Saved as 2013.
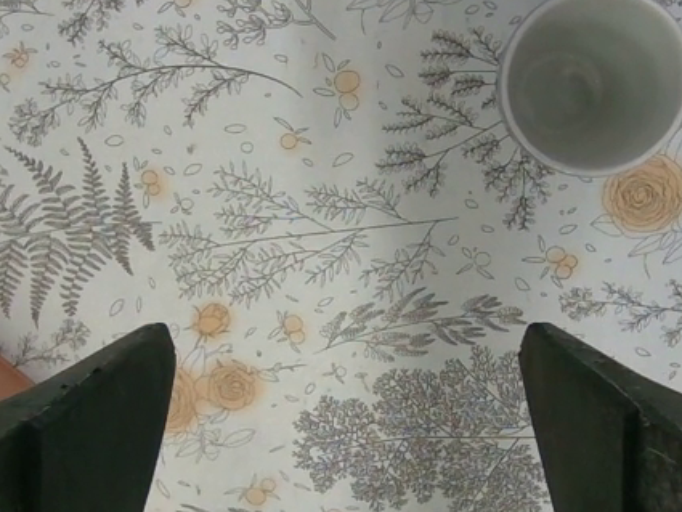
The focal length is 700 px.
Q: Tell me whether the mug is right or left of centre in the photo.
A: right
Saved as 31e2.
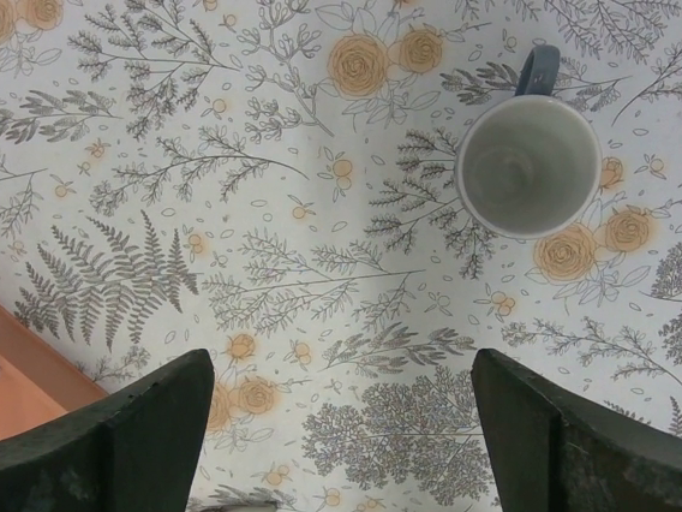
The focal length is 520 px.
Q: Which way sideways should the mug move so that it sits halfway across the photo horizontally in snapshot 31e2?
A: left
